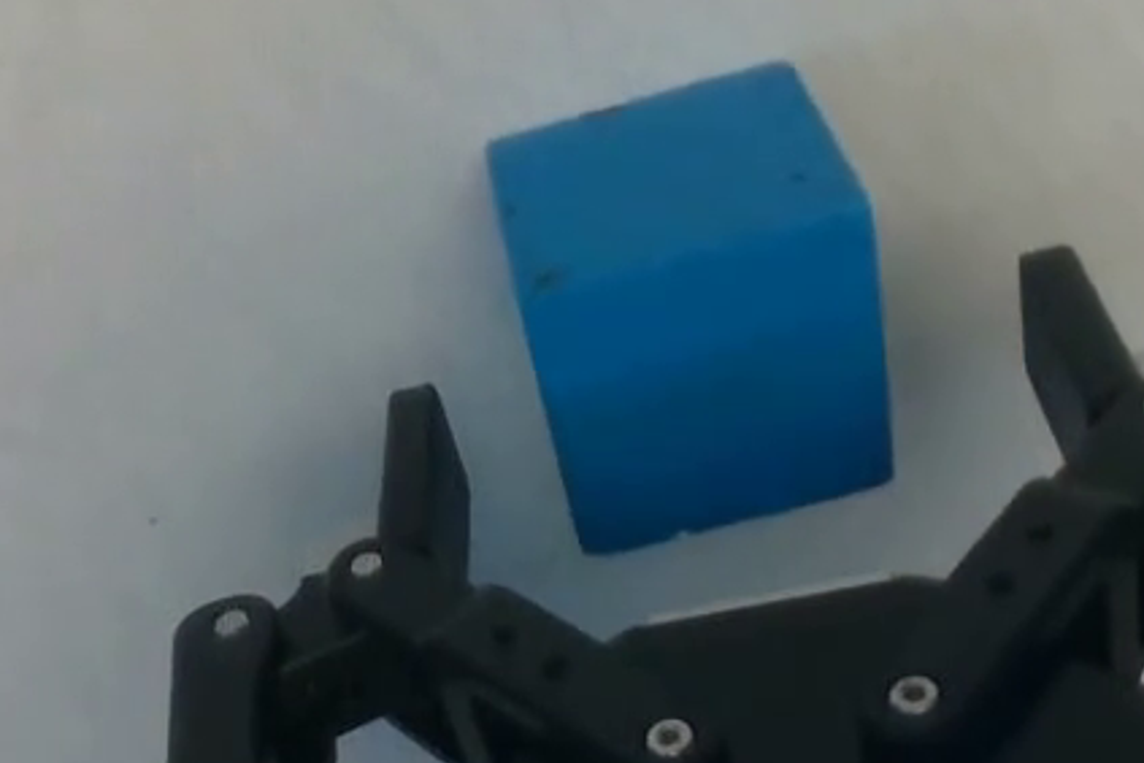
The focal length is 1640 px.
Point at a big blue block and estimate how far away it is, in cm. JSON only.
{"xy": [688, 225], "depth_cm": 21.3}
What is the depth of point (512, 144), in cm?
24.6
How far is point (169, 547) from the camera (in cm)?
29.5
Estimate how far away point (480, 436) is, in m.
0.286
